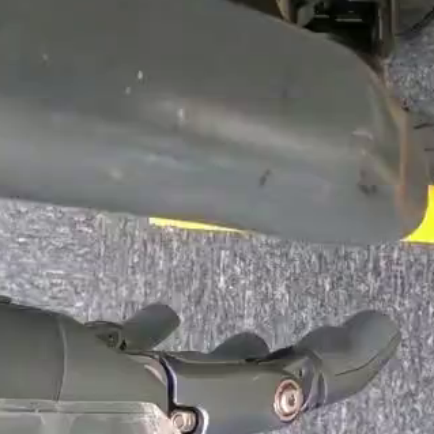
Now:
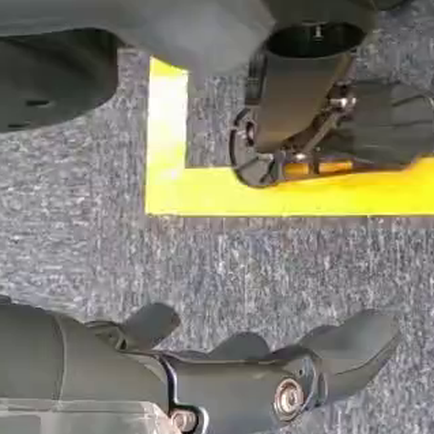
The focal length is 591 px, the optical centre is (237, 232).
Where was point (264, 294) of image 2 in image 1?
[264, 311]
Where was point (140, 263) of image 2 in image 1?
[142, 272]
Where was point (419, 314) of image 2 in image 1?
[417, 341]
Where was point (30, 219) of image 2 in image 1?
[35, 222]
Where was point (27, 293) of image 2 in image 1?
[29, 295]
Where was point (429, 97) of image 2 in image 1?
out of view
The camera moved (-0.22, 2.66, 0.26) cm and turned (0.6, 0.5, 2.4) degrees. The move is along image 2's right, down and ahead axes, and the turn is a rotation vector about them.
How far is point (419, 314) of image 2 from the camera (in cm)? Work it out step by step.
Same point in image 1: (417, 341)
Lens distortion: small
With the camera's turn undone = (417, 341) rotated by (-0.6, -0.5, -2.4) degrees = (416, 340)
Disparity in y = 340 − 314 = 26 px
Pixels from centre = 340 − 232 = 108 px
Depth = (focal length × move down − pixels from centre × move ahead) / disparity = (591 × 2.66 − 108 × 0.26) / 26 = (1572.06 − 28.08) / 26 = 1543.98 / 26 = 59.4 cm
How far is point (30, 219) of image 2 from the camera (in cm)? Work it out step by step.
Same point in image 1: (35, 222)
Lens distortion: small
With the camera's turn undone = (35, 222) rotated by (-0.6, -0.5, -2.4) degrees = (29, 237)
Disparity in y = 237 − 219 = 18 px
Pixels from centre = 237 − 232 = 5 px
Depth = (focal length × move down − pixels from centre × move ahead) / disparity = (591 × 2.66 − 5 × 0.26) / 18 = (1572.06 − 1.3) / 18 = 1570.76 / 18 = 87.3 cm
